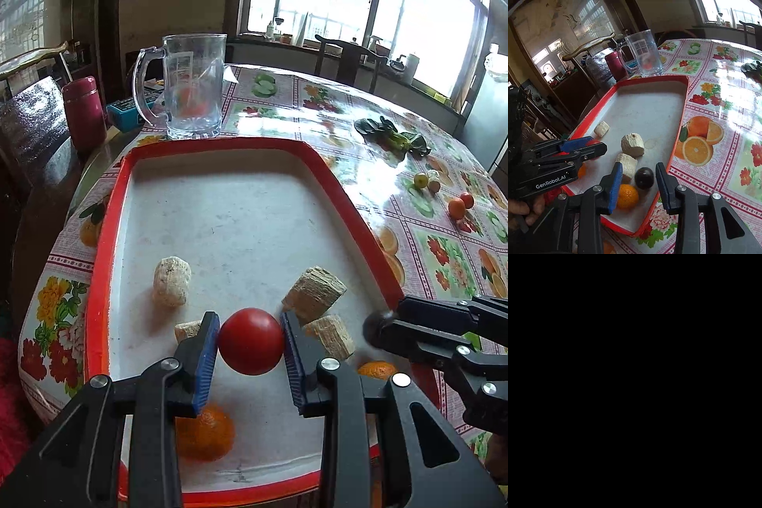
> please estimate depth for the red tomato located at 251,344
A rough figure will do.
10 centimeters
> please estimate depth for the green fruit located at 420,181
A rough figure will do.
30 centimeters
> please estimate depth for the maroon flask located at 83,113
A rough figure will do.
28 centimeters
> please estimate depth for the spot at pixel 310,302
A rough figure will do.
14 centimeters
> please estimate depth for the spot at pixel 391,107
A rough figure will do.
45 centimeters
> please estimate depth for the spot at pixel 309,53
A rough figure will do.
108 centimeters
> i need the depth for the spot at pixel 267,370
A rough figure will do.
10 centimeters
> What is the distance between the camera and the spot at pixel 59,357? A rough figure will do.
12 centimeters
